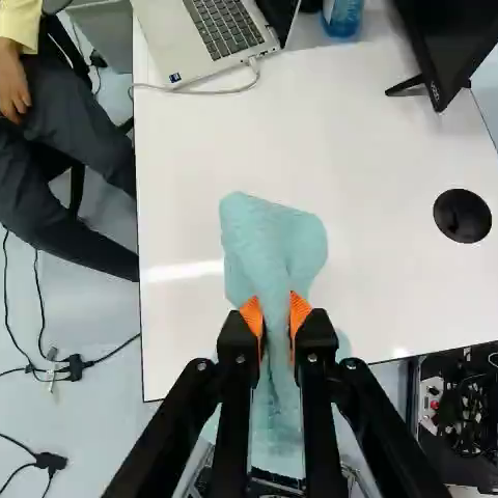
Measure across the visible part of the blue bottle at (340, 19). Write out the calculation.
Physical size ≈ 6.9 cm
Edge pixels: (322, 19), (360, 19)
Size in pixels = 360 − 322 = 38 px
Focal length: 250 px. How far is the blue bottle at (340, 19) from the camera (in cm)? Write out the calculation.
Distance = focal length × physical size ÷ size in pixels = 250 × 6.9 ÷ 38 = 45.4 cm
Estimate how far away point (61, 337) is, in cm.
111.0
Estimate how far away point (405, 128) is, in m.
0.419
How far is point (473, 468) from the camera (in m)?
0.819
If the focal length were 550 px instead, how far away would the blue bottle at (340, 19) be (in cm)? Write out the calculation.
Distance = focal length × physical size ÷ size in pixels = 550 × 6.9 ÷ 38 = 99.9 cm
